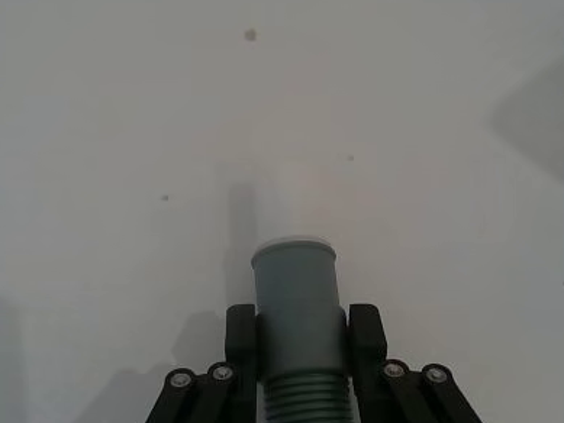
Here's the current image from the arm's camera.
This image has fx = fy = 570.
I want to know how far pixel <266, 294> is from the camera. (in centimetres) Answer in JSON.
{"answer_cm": 16.8}
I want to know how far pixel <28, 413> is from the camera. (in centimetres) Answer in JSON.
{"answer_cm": 18.2}
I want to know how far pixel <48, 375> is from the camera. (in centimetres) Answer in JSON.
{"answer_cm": 18.8}
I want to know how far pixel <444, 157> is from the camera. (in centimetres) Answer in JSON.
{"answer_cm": 23.0}
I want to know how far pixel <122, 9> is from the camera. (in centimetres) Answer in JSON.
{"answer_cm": 26.8}
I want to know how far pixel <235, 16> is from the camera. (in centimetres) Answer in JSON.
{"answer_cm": 26.5}
